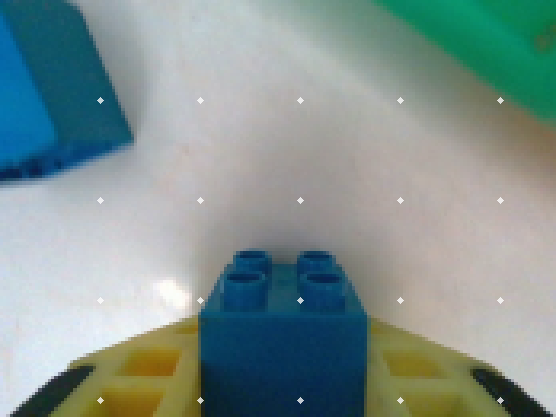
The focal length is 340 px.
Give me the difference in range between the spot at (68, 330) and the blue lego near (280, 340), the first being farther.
4.2 cm
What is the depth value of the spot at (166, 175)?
9.6 cm
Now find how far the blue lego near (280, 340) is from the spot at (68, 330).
8.0 cm
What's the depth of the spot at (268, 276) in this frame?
8.7 cm
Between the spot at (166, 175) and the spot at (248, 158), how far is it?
2.4 cm
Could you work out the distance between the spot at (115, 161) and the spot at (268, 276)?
5.4 cm
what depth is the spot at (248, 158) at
9.3 cm
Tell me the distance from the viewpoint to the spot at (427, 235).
9.4 cm
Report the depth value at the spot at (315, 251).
9.7 cm
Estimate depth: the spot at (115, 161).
9.6 cm
